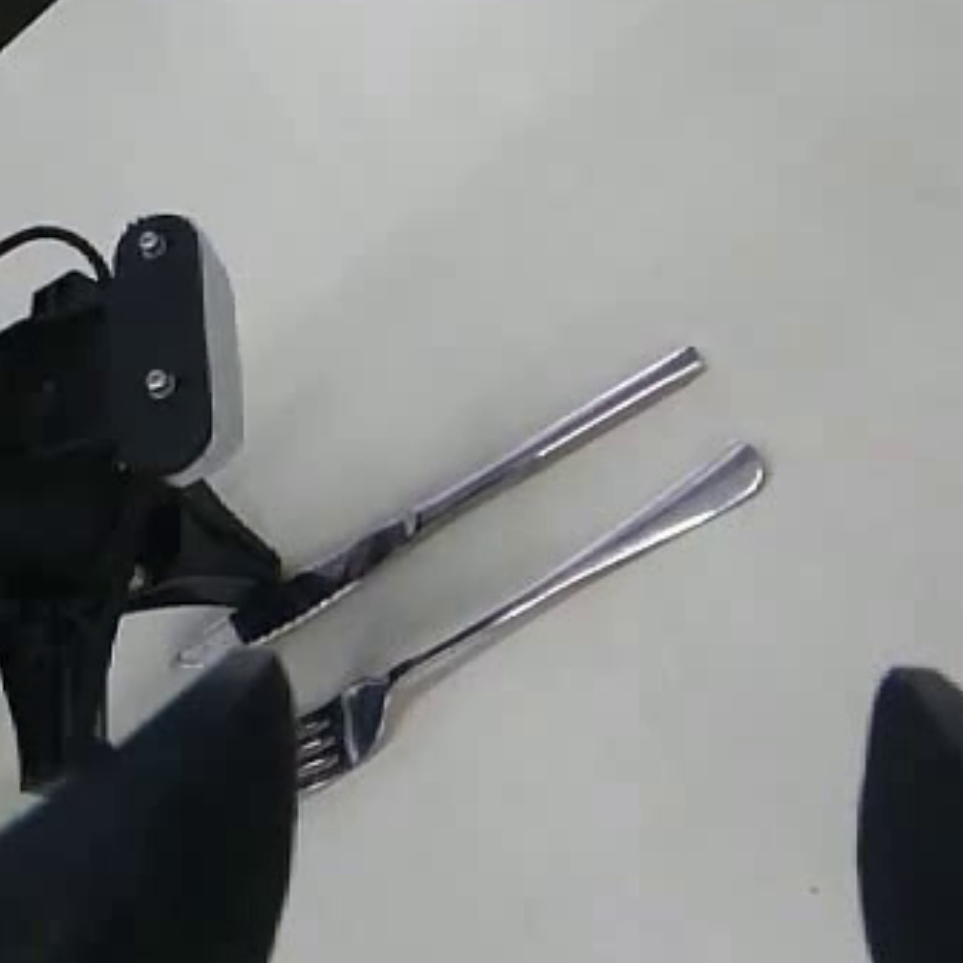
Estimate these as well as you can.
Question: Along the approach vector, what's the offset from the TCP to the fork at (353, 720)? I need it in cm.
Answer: 27

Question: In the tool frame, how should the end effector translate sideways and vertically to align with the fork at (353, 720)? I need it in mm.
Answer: 58 left, 171 down

